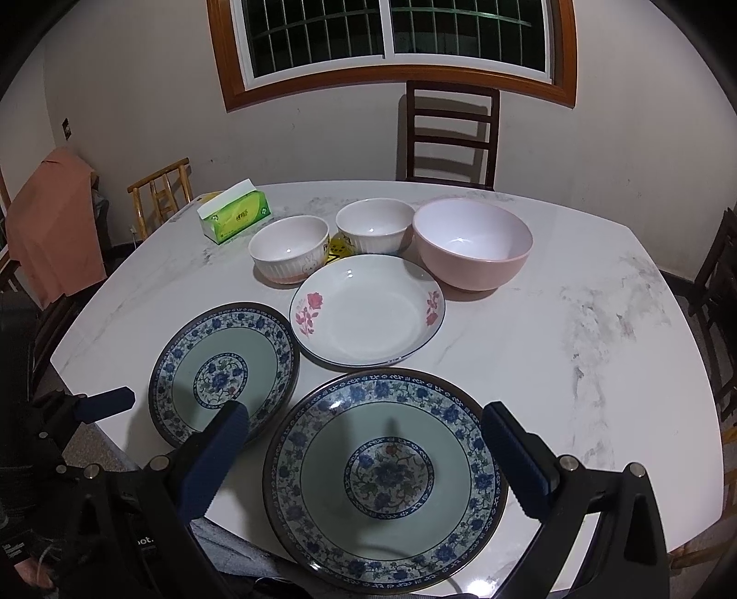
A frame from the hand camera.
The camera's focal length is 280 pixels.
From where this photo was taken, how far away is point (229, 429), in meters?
0.083 m
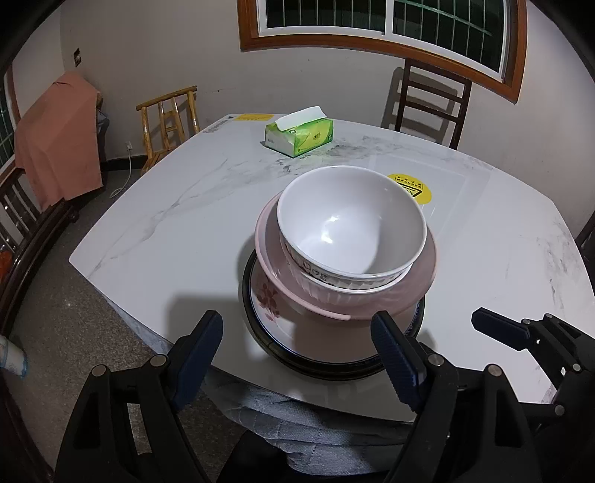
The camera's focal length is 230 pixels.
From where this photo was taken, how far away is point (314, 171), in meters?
0.187 m
